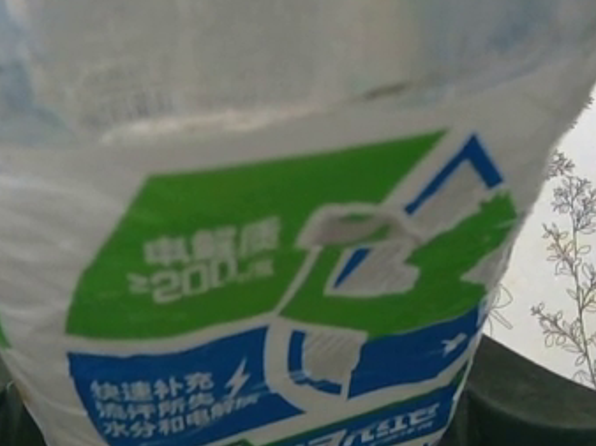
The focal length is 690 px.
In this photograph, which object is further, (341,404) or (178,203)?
(341,404)

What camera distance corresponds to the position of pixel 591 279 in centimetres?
24.7

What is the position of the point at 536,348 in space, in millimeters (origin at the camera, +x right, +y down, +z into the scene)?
(79, 41, 238)

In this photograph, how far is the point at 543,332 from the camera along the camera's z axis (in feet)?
0.788

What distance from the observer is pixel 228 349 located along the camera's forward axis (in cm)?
5.7

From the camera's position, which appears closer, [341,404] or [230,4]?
[230,4]

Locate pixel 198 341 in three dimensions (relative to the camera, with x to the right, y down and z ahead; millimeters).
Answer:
(-8, 9, 55)

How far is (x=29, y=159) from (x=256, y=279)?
1.8 centimetres

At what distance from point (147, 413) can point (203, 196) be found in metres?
0.025

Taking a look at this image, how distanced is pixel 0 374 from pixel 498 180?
5.9 centimetres

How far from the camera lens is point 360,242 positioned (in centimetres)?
5.2

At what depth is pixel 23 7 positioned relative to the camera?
4.3 centimetres

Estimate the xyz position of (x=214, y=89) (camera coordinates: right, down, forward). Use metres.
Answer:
(-0.005, -0.008, 0.043)

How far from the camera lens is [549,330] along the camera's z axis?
241 millimetres

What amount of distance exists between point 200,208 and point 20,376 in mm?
30

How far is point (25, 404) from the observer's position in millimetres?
74

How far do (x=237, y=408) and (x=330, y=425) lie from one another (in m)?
0.012

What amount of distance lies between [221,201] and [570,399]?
1.98 inches

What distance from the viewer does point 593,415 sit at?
71mm

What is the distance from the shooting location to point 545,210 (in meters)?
0.260
